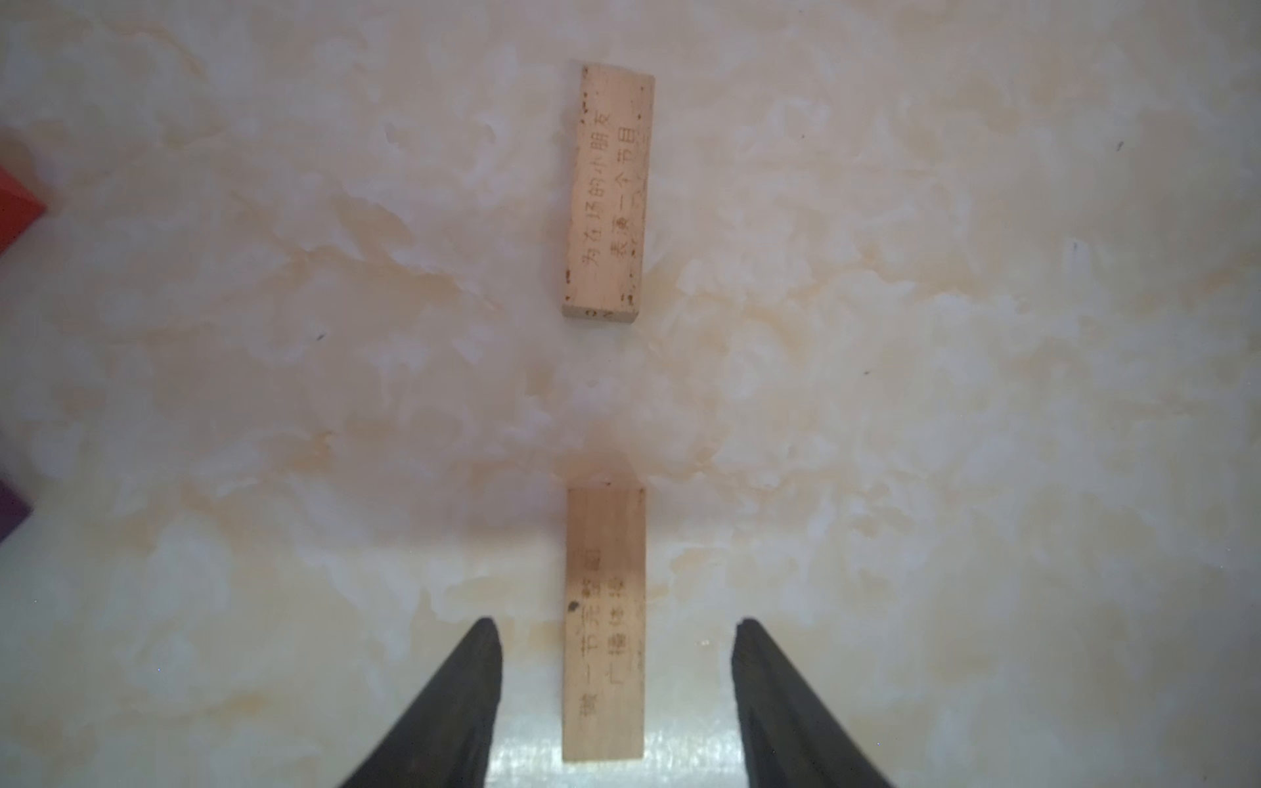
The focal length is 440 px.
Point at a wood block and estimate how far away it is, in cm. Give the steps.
Location: (615, 119)
Edge pixels: (600, 318), (620, 69)
Span in pixels = √((620 − 600)² + (318 − 69)²) = 250 px
Actual span ≈ 7.8 cm
Depth = focal length × actual span / span in pixels = 440 × 7.8 / 250 = 13.7 cm
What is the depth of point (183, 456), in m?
0.135
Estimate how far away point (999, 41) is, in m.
0.175
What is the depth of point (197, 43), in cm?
14.3
